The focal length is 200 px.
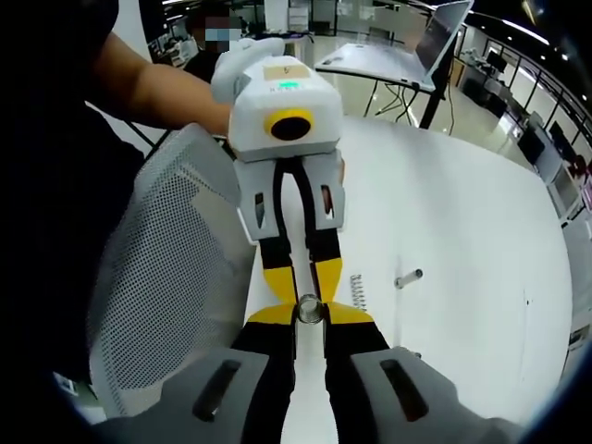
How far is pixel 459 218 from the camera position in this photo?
0.292 meters

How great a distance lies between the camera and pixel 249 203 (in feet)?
0.456

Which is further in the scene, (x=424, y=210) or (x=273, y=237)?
(x=424, y=210)

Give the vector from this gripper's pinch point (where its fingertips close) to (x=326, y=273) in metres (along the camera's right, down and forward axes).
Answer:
(0.013, -0.021, 0.014)

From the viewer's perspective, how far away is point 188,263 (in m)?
0.215

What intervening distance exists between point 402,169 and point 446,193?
10.7cm

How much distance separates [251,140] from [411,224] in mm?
282

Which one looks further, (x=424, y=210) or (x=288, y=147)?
(x=424, y=210)

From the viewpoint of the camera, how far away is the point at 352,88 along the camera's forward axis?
1763 millimetres

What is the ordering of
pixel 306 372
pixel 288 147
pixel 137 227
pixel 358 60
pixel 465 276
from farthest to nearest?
pixel 358 60 → pixel 465 276 → pixel 306 372 → pixel 137 227 → pixel 288 147

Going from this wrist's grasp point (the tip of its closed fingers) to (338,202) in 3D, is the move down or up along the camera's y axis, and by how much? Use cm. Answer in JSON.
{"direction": "up", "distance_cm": 7.4}

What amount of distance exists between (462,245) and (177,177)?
17.69 inches

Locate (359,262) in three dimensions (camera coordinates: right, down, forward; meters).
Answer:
(0.078, 0.062, 0.263)

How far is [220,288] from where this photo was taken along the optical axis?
0.876 feet

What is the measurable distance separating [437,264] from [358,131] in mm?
328

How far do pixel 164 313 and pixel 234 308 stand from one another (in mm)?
137

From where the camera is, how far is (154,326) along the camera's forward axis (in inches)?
5.98

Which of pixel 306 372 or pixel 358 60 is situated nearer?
pixel 306 372

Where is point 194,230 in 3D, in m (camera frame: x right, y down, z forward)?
(-0.141, 0.017, 0.226)

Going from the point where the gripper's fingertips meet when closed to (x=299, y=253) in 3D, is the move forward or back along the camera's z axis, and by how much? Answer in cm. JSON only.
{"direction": "forward", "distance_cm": 14.7}

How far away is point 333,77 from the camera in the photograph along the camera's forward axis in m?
1.892

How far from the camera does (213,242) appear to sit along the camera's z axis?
257 millimetres

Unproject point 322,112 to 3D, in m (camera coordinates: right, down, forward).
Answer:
(0.010, -0.057, 0.095)

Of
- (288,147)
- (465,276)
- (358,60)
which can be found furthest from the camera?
(358,60)

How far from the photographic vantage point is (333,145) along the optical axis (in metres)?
0.135

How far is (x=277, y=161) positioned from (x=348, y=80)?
92.62 inches

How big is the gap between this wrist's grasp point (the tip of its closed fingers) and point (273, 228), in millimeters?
62
